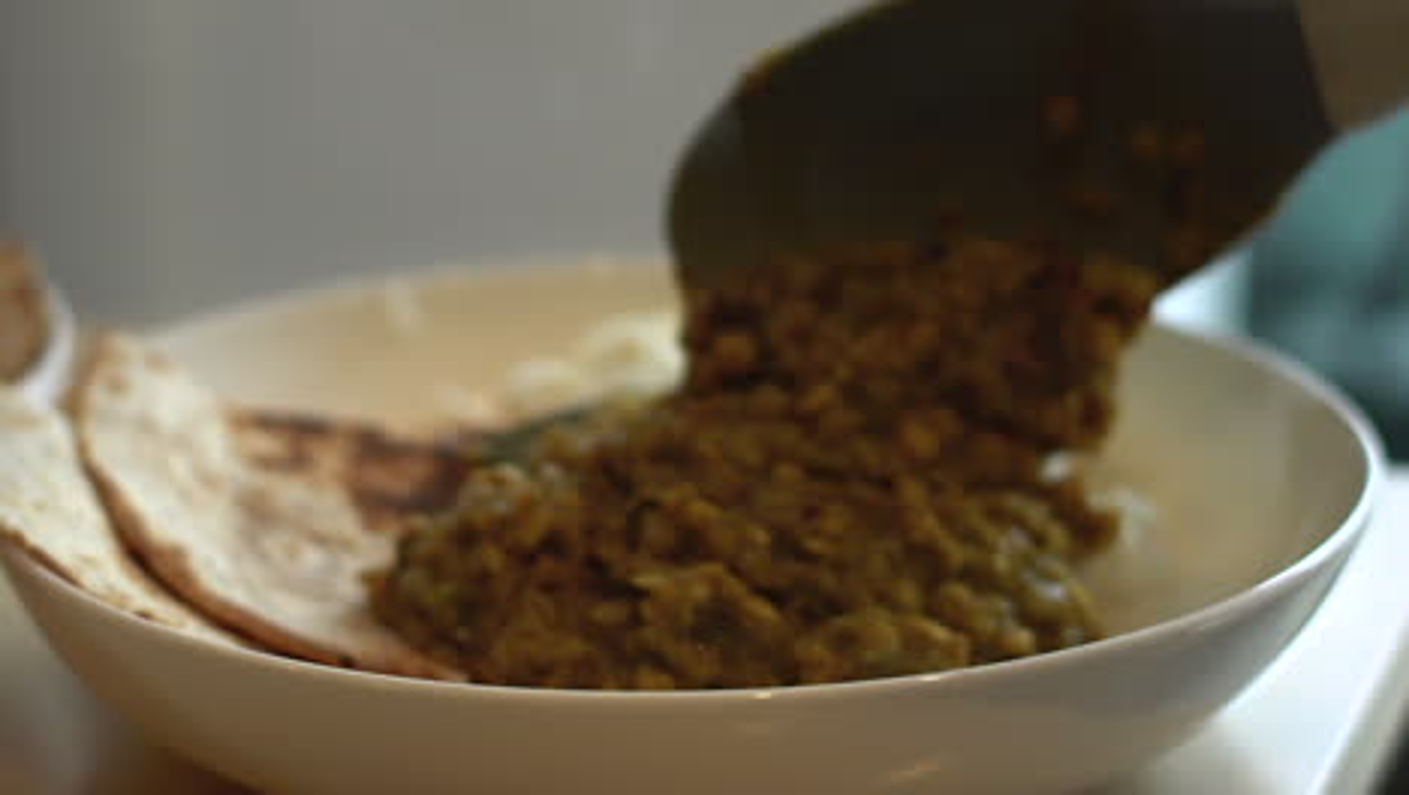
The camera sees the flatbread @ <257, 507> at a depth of 362 millimeters.
